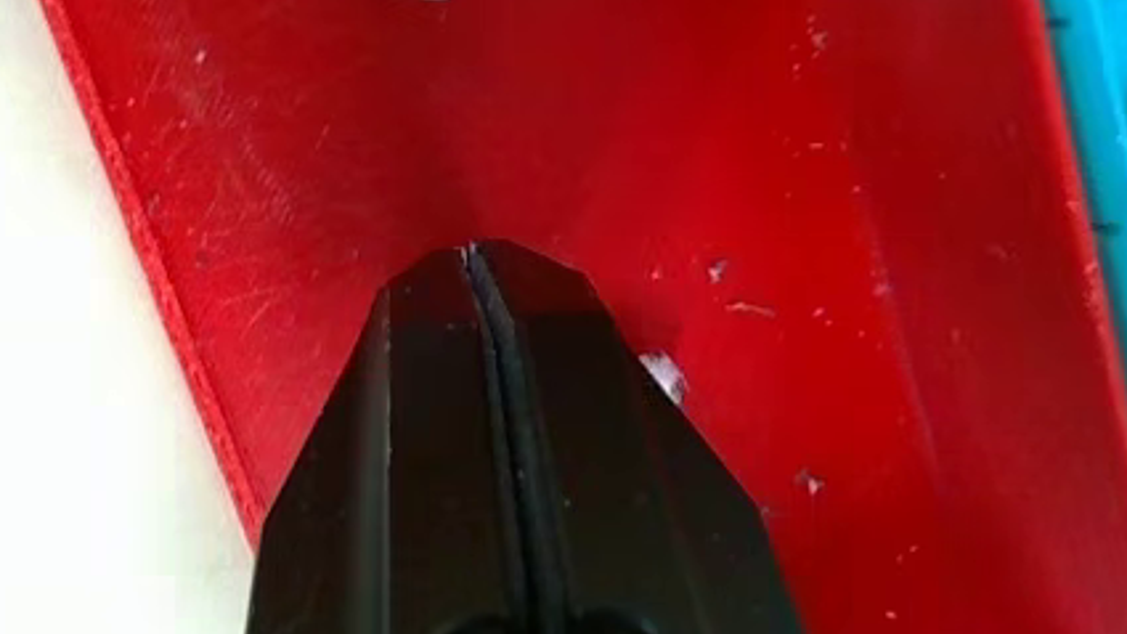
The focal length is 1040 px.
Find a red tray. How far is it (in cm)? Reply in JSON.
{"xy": [733, 72], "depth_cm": 11.4}
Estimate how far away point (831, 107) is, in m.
0.116
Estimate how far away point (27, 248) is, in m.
0.113
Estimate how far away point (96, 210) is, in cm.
11.3
